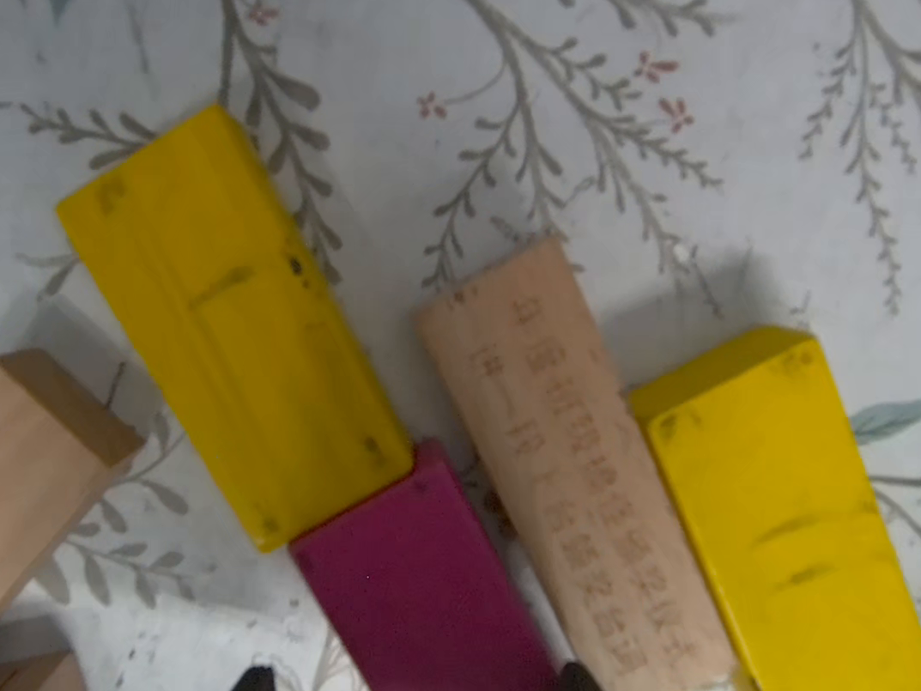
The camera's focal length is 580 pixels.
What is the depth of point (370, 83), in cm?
9.4
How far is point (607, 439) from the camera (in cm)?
9.1
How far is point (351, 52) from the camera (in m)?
0.093
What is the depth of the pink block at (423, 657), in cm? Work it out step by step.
Actual size ≈ 2.9 cm
Edges: (370, 688), (521, 602)
Size in pixels = √((521 - 370)² + (688 - 602)²) = 174 px
Distance from the camera = focal length × actual size / size in pixels = 580 × 2.9 / 174 = 9.7 cm
